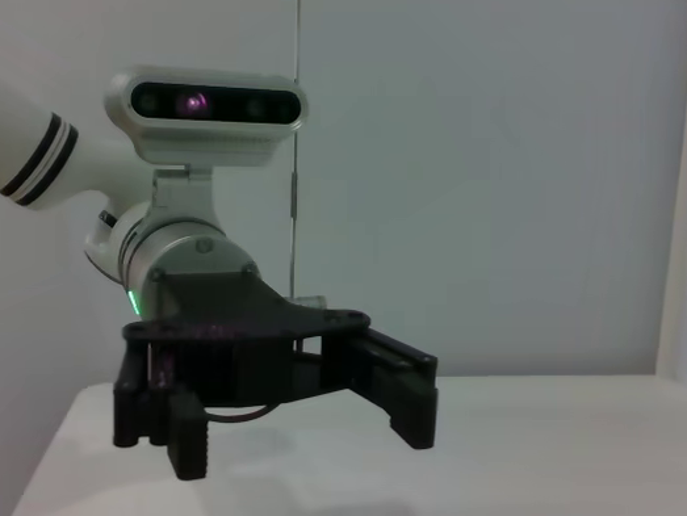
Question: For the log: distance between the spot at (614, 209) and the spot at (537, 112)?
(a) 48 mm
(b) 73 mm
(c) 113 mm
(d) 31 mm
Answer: c

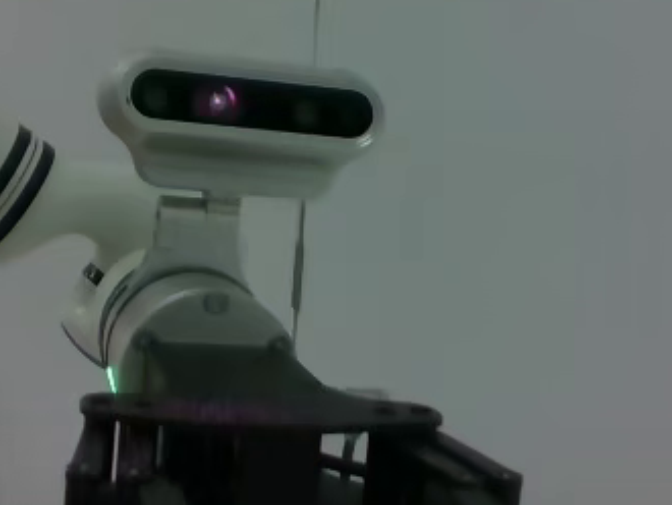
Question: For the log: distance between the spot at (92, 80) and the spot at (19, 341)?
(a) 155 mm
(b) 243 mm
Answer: a

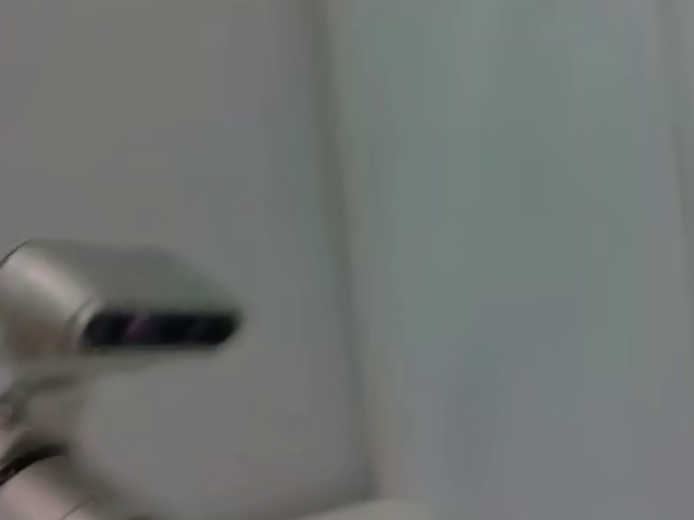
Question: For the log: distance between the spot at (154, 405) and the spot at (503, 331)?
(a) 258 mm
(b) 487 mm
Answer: a

